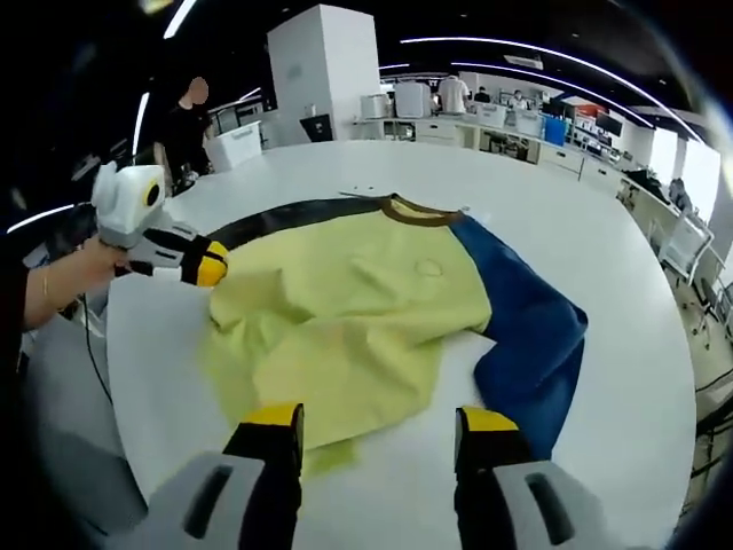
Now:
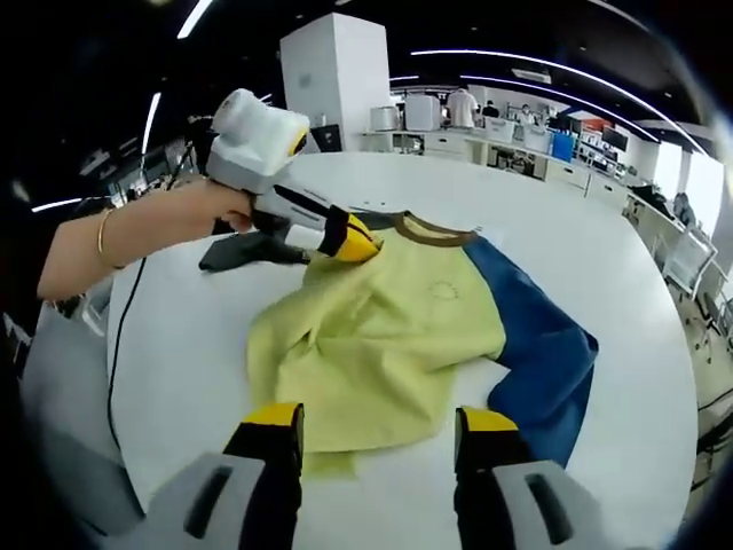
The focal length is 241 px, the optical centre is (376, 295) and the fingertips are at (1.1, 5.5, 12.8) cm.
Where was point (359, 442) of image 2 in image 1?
[351, 427]
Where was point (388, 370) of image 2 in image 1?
[374, 346]
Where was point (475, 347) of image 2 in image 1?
[461, 321]
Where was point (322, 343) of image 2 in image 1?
[309, 322]
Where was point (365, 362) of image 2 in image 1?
[351, 339]
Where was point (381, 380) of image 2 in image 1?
[368, 357]
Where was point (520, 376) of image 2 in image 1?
[507, 348]
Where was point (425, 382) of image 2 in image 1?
[411, 356]
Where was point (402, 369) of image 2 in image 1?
[388, 344]
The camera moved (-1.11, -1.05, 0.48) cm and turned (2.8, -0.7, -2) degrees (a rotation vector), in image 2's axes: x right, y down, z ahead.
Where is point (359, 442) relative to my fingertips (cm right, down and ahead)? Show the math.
Match in image 1: (351, 427)
Lens distortion: too large to triangulate
Depth ≈ 15.2 cm
Right of the camera ≈ -1.2 cm
Down from the camera ≈ 10.8 cm
From the fingertips = (right, down, depth) - fingertips = (-1.2, 10.8, 15.2) - (1.1, 5.5, 12.8) = (-2.3, 5.3, 2.4) cm
Is that point where the fingertips would close? no
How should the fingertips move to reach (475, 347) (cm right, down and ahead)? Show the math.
Match in image 1: (461, 321)
Lens distortion: too large to triangulate
Depth ≈ 19.2 cm
Right of the camera ≈ 8.6 cm
Down from the camera ≈ 4.5 cm
From the fingertips = (right, down, depth) - fingertips = (8.6, 4.5, 19.2) - (1.1, 5.5, 12.8) = (7.5, -1.0, 6.4) cm
Is that point where the fingertips would close? no
